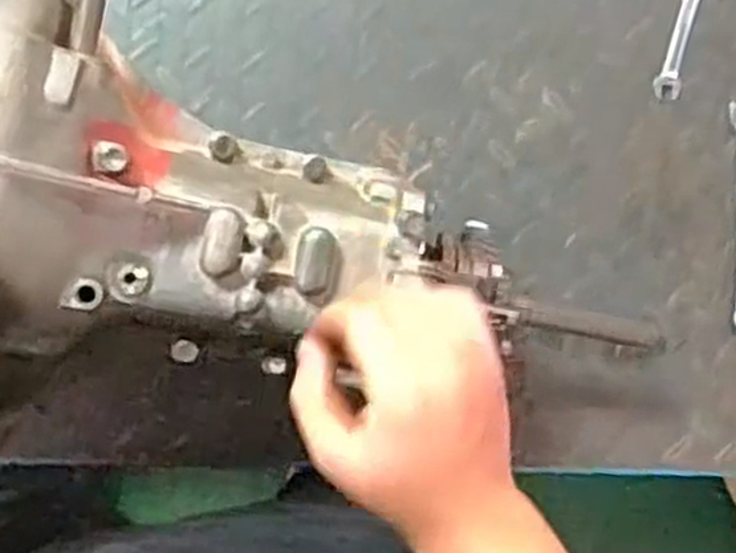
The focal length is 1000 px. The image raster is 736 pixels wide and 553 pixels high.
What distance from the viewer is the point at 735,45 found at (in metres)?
0.761

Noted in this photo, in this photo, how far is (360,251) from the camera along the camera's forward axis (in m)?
0.540

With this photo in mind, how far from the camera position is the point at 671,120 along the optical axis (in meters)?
0.749

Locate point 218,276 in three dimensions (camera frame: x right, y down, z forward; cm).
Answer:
(-7.8, 0.0, 52.8)

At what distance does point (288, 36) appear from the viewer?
2.389ft

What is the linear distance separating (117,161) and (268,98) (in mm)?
238

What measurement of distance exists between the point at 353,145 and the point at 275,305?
0.223 meters

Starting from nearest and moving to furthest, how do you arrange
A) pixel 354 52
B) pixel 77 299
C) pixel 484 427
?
pixel 484 427, pixel 77 299, pixel 354 52

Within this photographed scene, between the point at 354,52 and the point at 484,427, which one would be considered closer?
the point at 484,427

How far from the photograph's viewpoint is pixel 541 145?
741 millimetres

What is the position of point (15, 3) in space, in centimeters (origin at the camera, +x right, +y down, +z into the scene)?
(-16.9, -13.1, 49.0)

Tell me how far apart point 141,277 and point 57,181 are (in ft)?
0.225

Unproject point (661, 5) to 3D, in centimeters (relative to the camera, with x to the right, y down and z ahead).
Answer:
(21.9, -20.2, 74.8)

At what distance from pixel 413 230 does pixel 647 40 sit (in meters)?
0.312

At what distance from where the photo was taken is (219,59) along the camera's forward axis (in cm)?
72.8

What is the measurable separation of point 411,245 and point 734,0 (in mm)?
383

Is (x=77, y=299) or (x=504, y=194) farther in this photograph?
(x=504, y=194)

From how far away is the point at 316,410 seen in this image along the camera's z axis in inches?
18.36

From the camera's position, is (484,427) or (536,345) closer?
(484,427)

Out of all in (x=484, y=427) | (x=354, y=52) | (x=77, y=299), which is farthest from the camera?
(x=354, y=52)

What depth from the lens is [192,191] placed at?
532 millimetres

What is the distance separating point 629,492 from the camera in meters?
1.600
